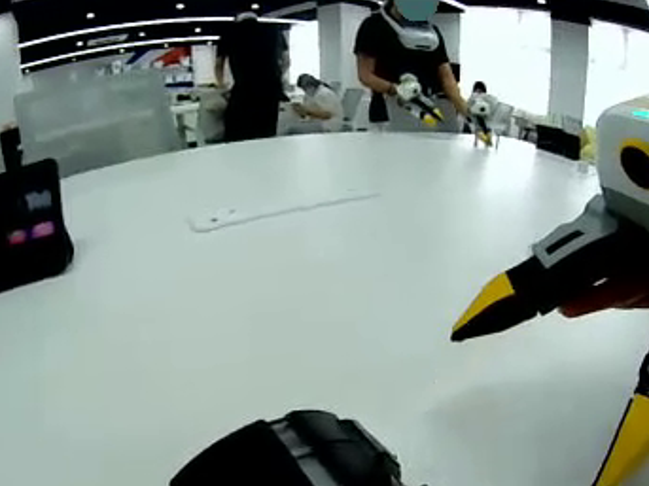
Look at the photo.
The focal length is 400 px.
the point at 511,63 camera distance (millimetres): 5262
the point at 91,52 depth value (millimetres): 5158
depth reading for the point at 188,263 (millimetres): 413
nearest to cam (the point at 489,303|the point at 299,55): point at 489,303
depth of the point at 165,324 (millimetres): 309
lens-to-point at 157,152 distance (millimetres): 1111
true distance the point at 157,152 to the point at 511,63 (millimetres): 5940
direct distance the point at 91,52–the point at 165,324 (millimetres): 6807
